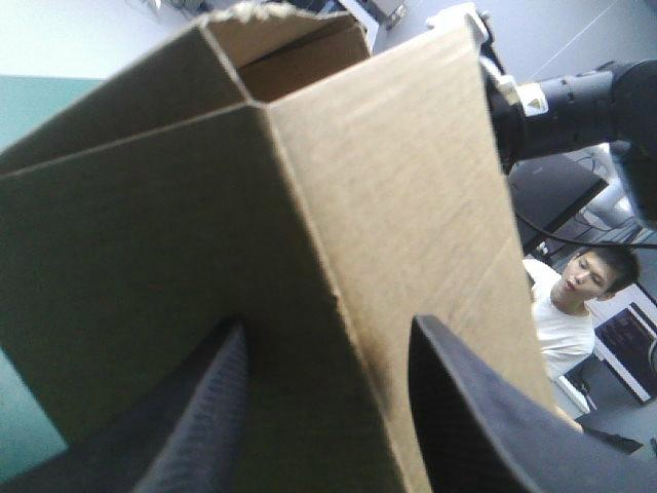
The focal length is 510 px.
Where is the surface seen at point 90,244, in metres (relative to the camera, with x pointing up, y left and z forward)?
(-0.006, 0.056, 0.122)

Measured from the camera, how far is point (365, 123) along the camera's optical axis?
0.12 m

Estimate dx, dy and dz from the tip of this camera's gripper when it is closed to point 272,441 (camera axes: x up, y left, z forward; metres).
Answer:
(-0.024, 0.015, 0.008)

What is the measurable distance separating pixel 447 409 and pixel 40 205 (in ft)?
0.33

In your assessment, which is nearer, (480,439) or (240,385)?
(480,439)

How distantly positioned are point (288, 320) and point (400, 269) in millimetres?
37

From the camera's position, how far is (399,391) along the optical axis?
0.411 feet

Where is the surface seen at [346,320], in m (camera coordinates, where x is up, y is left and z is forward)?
(-0.021, -0.005, 0.107)

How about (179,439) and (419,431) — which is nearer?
(179,439)

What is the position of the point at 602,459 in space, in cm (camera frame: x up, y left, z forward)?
(-3.0, -3.5, 6.4)

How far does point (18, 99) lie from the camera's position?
577 millimetres

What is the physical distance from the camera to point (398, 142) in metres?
0.14

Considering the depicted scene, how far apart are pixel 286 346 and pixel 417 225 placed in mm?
55

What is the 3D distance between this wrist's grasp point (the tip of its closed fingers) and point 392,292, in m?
0.02

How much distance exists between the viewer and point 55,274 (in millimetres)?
130

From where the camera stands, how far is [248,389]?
4.73 inches

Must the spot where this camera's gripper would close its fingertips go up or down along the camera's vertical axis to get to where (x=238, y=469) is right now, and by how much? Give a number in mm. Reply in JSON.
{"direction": "down", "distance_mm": 35}

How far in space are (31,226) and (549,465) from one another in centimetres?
12.1

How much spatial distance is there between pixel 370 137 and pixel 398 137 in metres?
0.02

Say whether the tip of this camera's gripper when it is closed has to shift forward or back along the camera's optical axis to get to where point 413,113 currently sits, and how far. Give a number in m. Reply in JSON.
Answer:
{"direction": "forward", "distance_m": 0.031}

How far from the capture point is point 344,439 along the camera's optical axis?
4.74 inches

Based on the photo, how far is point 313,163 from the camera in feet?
0.34

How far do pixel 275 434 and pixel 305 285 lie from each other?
0.152ft

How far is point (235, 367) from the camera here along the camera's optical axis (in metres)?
0.10

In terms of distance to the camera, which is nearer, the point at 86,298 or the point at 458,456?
the point at 458,456
